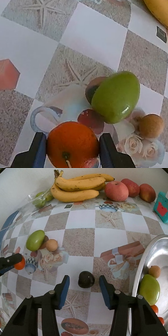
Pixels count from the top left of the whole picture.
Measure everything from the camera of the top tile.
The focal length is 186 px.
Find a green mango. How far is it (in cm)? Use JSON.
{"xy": [116, 96], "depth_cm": 14.3}
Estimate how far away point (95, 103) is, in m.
0.148
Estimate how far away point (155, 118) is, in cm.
16.3
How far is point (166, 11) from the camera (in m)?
0.216
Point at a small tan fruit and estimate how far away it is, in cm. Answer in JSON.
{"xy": [150, 125], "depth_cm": 16.2}
